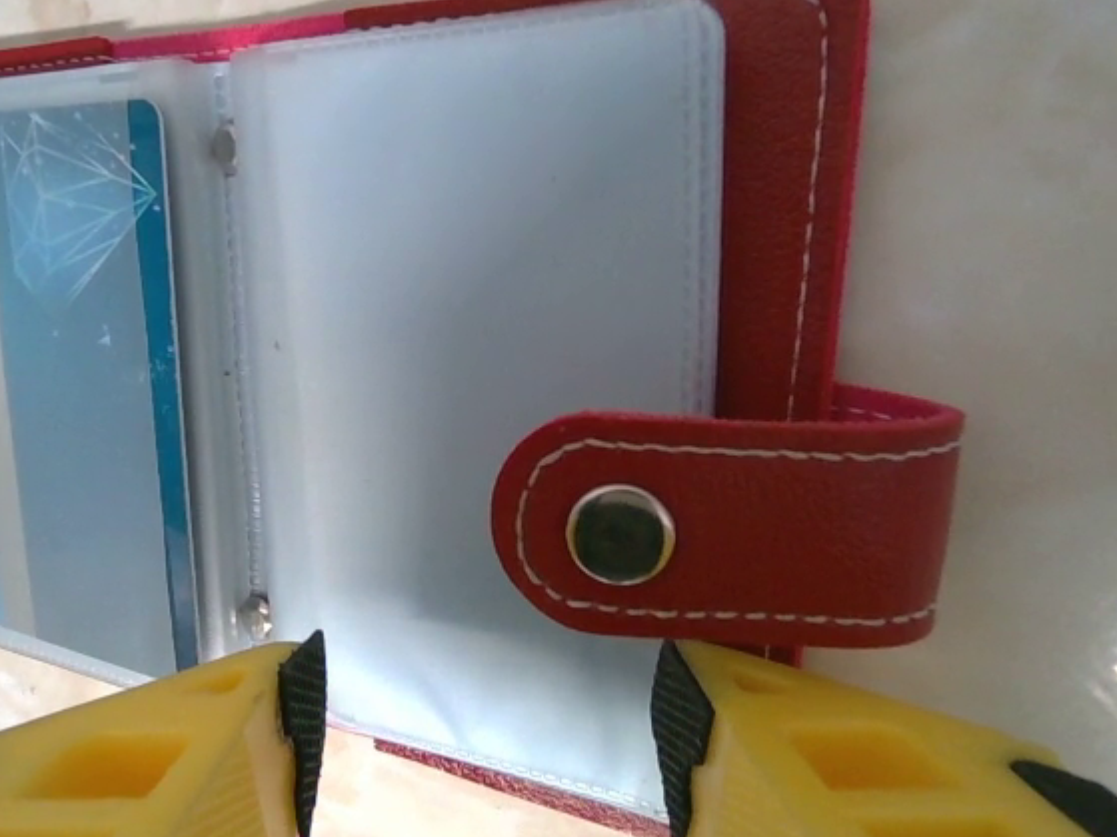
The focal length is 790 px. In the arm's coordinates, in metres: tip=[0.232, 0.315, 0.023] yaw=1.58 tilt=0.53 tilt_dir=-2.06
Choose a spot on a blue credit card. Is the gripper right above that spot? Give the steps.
Blue credit card: pixel (40, 204)
Where the gripper would land: (510, 656)
Offset right in the image ≈ -0.072 m
Offset up in the image ≈ 0.056 m
Image right, in the arm's axes = (cos(yaw), sin(yaw)) = (cos(1.58), sin(1.58)) = (-0.009, 1.000)
Image up, in the arm's axes = (-sin(yaw), cos(yaw)) = (-1.000, -0.009)
Move = offset right × image right + offset up × image up = -0.072 × (-0.009, 1.000) + 0.056 × (-1.000, -0.009) = (-0.055, -0.073) m
New position = tip + move = (0.232, 0.315) + (-0.055, -0.073) = (0.177, 0.242) m
Length of the move = √((-0.055)² + (-0.073)²) = 0.091 m
Lined up (within 0.02 m)? 0.091 ≥ 0.02, so no
